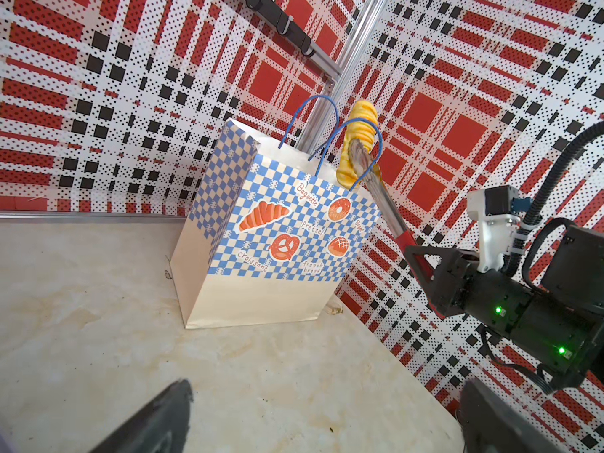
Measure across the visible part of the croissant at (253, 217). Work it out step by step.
Physical size ~ 6.1 cm
Edges: (239, 225), (279, 205)
Size in the image = sqrt((279 - 239)**2 + (225 - 205)**2) = 45 px
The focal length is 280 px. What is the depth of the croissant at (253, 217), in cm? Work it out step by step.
Distance = focal length * physical size / size in the image = 280 * 6.1 / 45 = 38.0 cm
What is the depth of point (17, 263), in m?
0.38
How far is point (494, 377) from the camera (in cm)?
63.2
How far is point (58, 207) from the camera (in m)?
0.51
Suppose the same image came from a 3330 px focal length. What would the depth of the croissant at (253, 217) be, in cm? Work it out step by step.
Distance = focal length * physical size / size in the image = 3330 * 6.1 / 45 = 451.4 cm
